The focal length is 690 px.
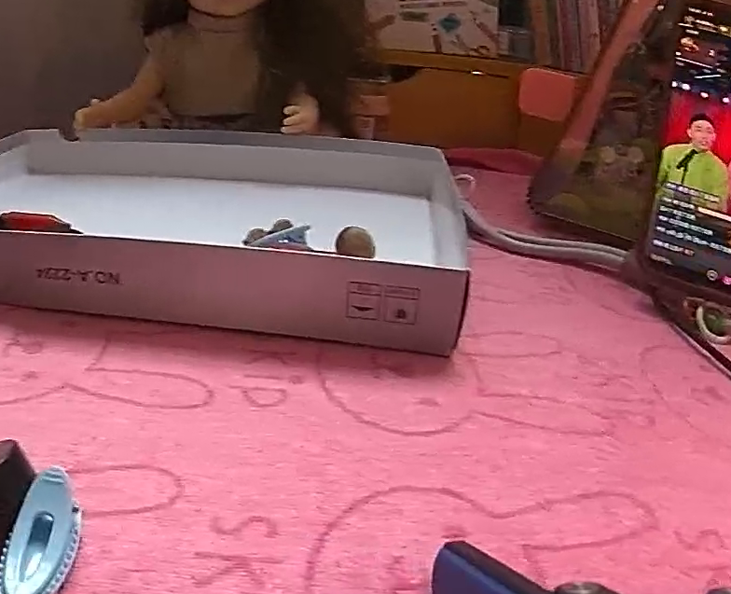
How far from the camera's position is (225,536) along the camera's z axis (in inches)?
6.62

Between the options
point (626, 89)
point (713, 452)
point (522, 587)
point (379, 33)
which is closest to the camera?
point (522, 587)

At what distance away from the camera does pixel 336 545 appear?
0.558 ft

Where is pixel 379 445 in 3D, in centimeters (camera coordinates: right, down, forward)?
(0.5, 4.5, 21.3)

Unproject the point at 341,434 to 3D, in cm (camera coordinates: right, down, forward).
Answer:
(-0.7, 4.3, 21.6)

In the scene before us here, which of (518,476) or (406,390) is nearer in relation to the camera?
(518,476)

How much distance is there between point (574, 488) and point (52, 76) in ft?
1.878

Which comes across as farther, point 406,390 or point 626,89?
point 626,89

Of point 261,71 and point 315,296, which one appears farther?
point 261,71

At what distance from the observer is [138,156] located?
0.469 meters

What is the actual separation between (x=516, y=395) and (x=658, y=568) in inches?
3.58

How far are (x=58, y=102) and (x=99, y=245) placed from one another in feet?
1.316

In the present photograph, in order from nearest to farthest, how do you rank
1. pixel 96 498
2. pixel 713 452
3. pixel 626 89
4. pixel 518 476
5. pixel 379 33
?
pixel 96 498 < pixel 518 476 < pixel 713 452 < pixel 626 89 < pixel 379 33

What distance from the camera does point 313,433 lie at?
0.214 meters

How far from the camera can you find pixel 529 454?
21.6 centimetres

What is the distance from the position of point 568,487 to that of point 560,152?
0.908 ft

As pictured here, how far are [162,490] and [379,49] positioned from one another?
0.480m

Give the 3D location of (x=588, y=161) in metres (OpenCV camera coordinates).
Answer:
(0.144, -0.087, 0.423)

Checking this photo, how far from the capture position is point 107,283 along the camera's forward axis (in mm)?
262

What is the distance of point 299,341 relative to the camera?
0.267 m

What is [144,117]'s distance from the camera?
1.711 ft

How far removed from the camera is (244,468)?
0.194m

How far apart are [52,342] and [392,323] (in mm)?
131
